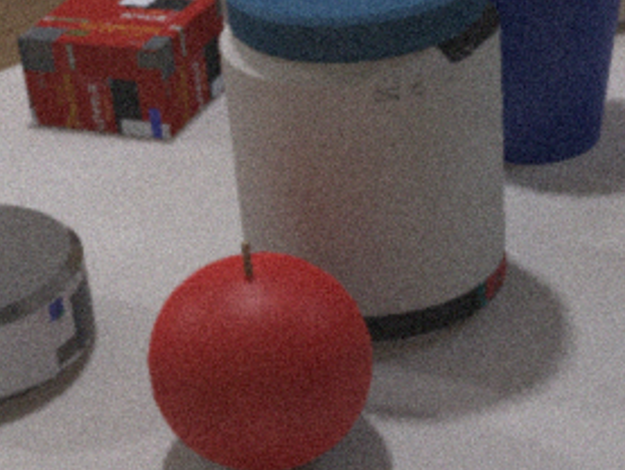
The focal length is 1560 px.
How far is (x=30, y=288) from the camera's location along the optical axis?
19.70 inches

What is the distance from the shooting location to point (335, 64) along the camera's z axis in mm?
468

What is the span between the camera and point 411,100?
0.470 meters

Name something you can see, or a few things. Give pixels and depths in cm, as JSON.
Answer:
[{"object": "jar", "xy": [371, 120], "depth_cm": 47.1}]

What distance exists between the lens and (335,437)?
1.472 feet

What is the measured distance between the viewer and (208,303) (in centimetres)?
44.0

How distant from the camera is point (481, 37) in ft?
1.585
